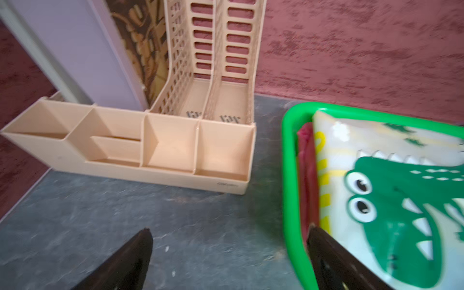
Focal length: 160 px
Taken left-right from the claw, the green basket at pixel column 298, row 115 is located 11.4 cm right.
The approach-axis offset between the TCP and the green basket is 20.0 cm.
